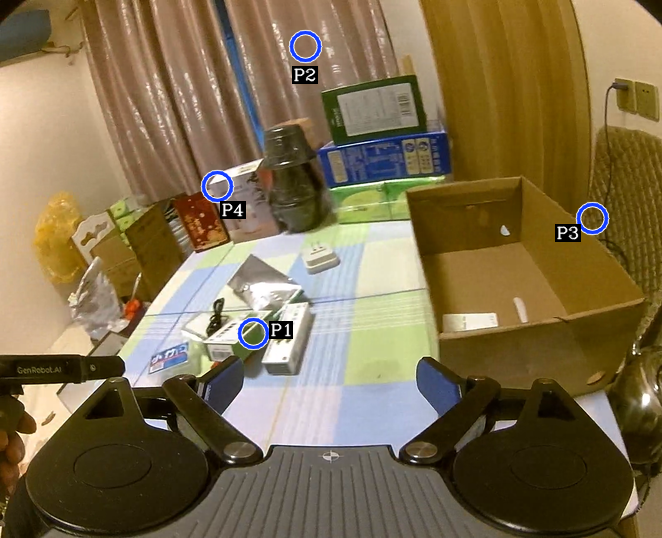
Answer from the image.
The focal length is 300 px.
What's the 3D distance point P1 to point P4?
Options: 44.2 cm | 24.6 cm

44.2 cm

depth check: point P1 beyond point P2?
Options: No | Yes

No

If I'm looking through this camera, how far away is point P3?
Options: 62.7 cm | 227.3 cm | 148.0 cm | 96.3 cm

62.7 cm

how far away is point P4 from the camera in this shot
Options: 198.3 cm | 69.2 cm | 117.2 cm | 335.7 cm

69.2 cm

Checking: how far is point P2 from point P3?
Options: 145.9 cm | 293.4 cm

145.9 cm

